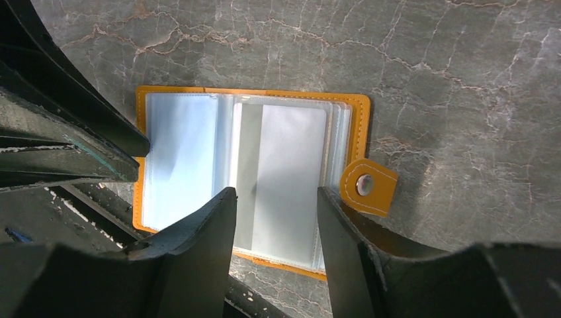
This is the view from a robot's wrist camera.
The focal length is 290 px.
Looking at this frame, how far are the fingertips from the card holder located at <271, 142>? About 29 millimetres
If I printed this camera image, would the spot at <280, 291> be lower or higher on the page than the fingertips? Lower
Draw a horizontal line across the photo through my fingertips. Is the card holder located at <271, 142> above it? Yes
